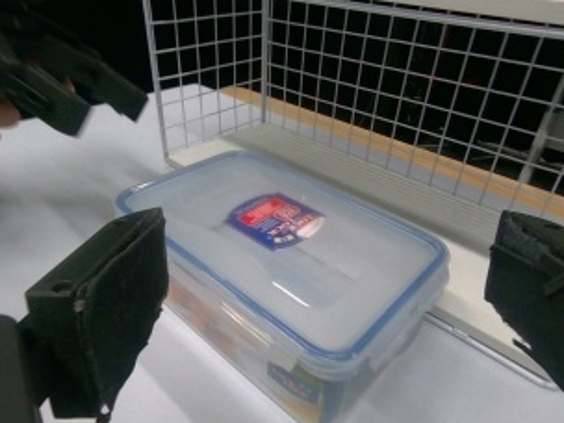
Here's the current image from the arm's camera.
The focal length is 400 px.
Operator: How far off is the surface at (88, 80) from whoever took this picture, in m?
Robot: 0.307 m
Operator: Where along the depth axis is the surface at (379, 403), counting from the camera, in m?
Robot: 0.227 m
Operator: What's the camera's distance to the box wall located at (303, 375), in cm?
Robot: 18.1 cm
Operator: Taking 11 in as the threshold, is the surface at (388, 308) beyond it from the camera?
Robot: no
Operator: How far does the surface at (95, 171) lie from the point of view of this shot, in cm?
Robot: 43.7 cm
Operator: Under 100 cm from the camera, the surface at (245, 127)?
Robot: yes
